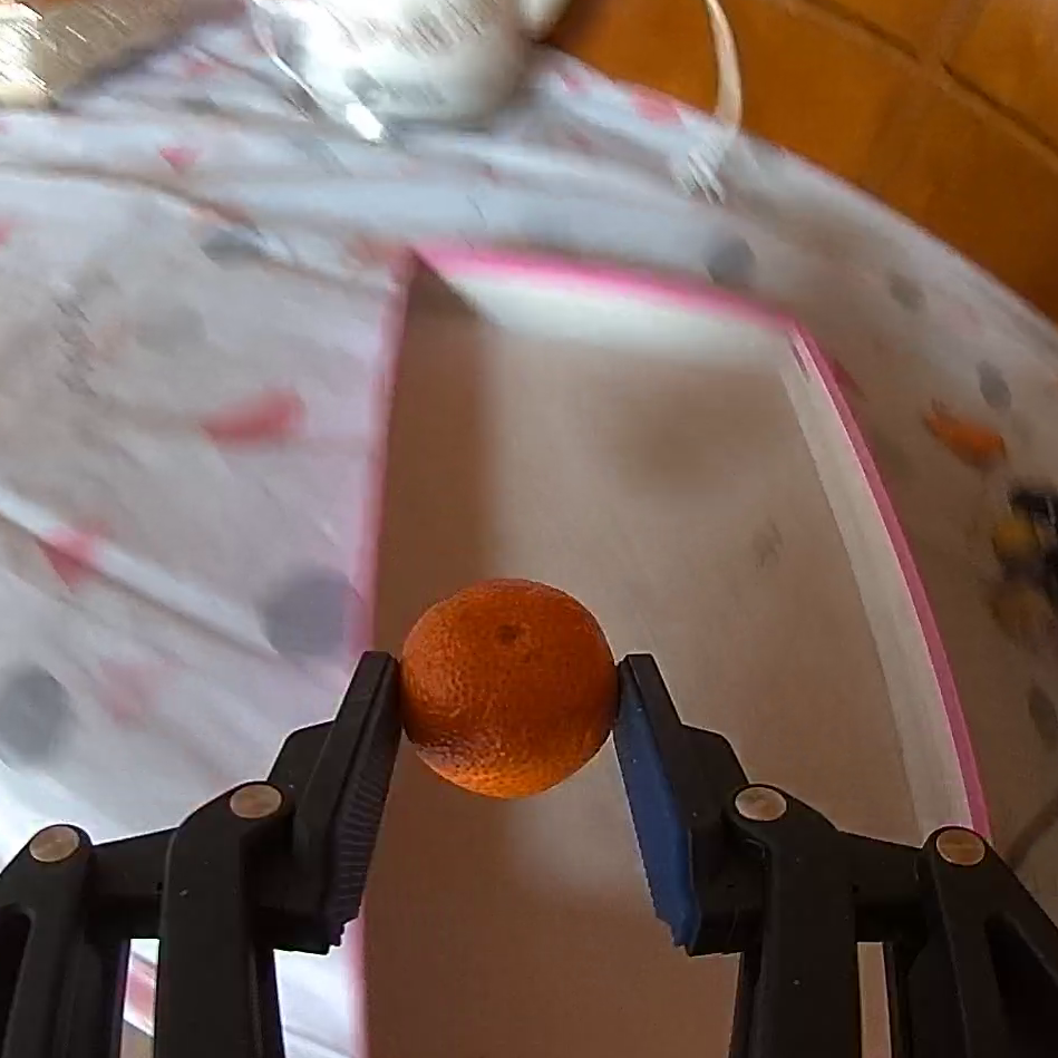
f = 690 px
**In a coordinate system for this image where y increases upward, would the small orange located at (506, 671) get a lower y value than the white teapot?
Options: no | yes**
yes

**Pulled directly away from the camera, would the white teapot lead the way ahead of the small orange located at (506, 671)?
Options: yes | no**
yes

